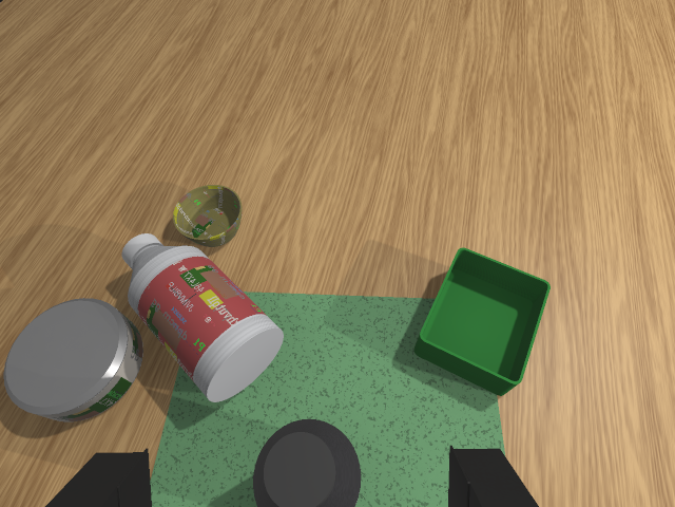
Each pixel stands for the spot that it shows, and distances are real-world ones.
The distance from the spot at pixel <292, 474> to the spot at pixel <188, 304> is 142 mm.
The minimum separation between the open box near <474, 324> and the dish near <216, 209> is 178 mm.
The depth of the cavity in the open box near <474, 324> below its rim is 31 mm.
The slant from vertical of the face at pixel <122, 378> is 0°.
